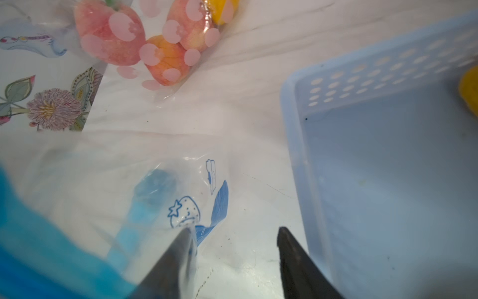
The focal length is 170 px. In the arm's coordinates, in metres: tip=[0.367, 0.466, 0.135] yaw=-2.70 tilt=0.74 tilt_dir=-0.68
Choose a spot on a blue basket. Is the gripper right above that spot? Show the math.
Blue basket: pixel (336, 78)
Spot straight below the gripper: (269, 207)
Error right in the image ≈ 0.067 m
Error up in the image ≈ 0.102 m
Image right, in the arm's axes = (cos(yaw), sin(yaw)) = (cos(-2.70), sin(-2.70)) = (-0.904, -0.427)
Image up, in the arm's axes = (-sin(yaw), cos(yaw)) = (0.427, -0.904)
Move = error right · image right + error up · image up = 0.067 · (-0.904, -0.427) + 0.102 · (0.427, -0.904) = (-0.017, -0.121) m
Target = tip + move = (0.367, 0.466) + (-0.017, -0.121) = (0.350, 0.345) m
Length of the move = √((-0.017)² + (-0.121)²) = 0.122 m
Lined up (within 0.02 m)? 0.122 ≥ 0.02, so no
